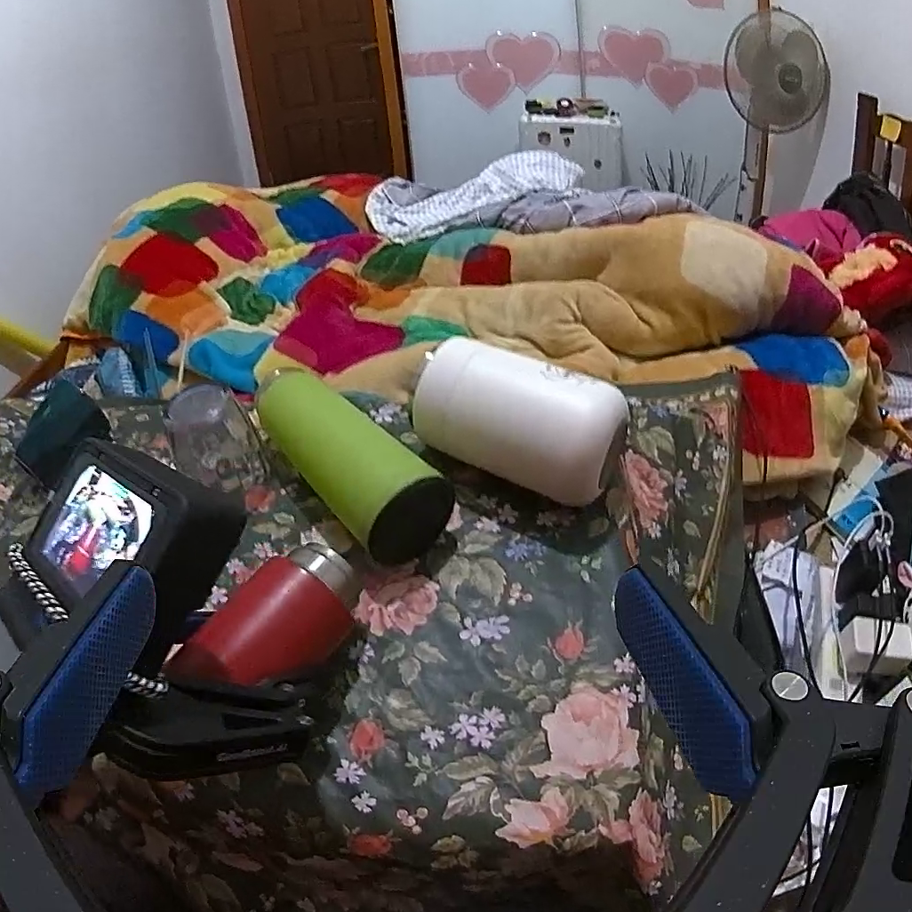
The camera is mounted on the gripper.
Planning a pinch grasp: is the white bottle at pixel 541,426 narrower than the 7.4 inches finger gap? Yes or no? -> yes
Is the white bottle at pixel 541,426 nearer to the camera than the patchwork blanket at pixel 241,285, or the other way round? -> the white bottle
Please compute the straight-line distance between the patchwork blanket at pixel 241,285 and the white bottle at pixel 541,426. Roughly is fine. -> 28 inches
